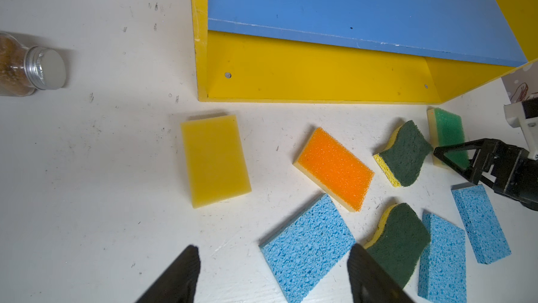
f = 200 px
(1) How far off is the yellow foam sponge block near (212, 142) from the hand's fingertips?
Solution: 18.3 cm
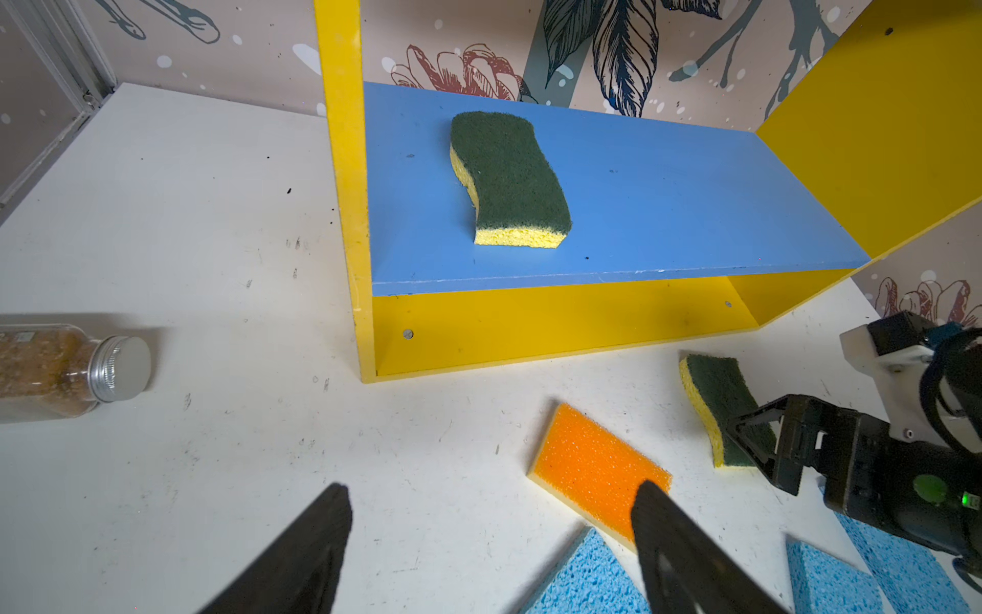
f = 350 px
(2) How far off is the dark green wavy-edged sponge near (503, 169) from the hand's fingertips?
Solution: 19.9 cm
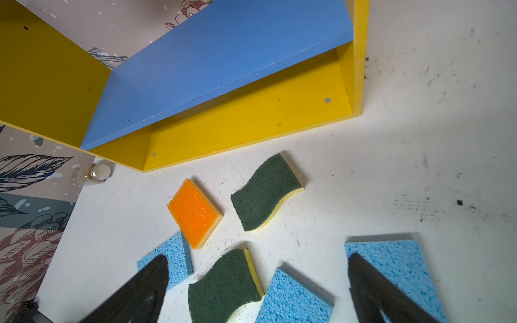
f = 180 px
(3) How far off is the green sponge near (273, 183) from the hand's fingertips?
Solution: 19.1 cm
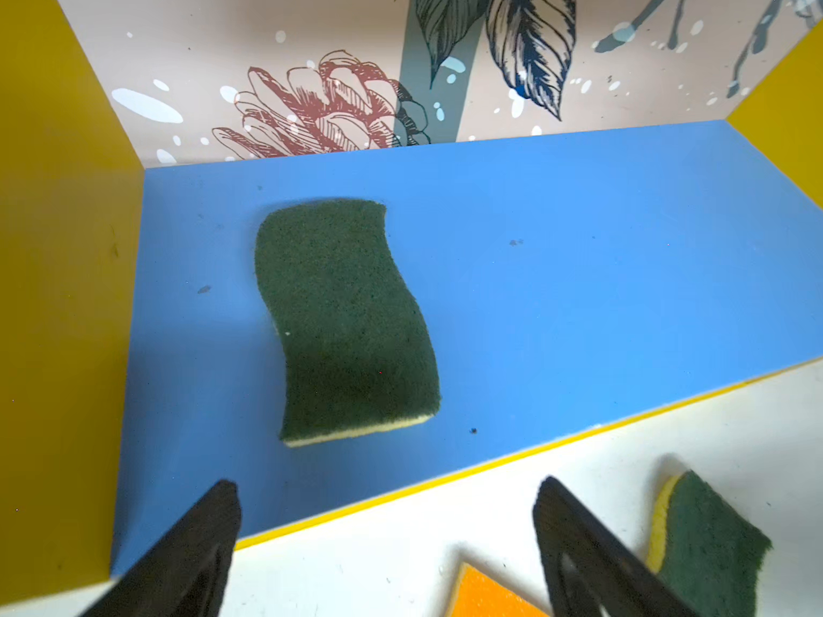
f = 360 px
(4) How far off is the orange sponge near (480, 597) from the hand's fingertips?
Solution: 21.3 cm
